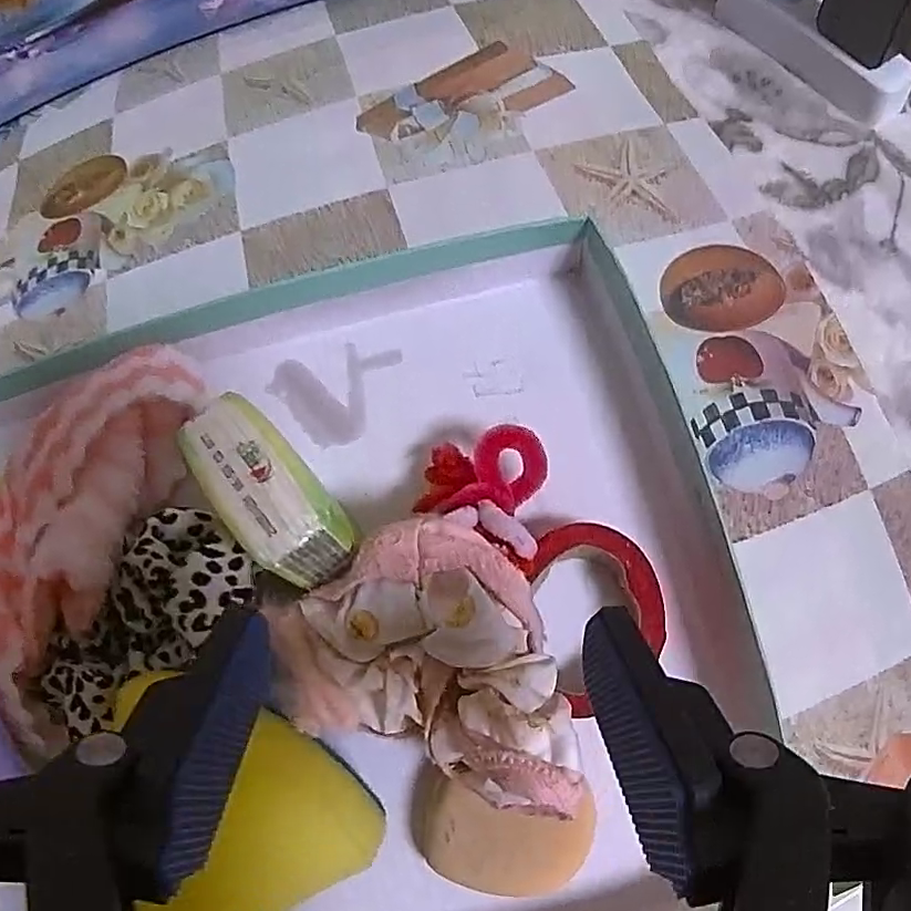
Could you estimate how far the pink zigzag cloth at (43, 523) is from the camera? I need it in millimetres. 186 millimetres
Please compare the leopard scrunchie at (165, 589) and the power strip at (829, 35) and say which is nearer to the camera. the leopard scrunchie
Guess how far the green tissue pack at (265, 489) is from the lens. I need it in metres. 0.163 metres
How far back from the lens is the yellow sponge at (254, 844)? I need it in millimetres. 143 millimetres
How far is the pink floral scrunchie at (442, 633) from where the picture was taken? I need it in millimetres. 160 millimetres
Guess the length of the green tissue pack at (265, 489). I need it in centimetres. 5.6 centimetres
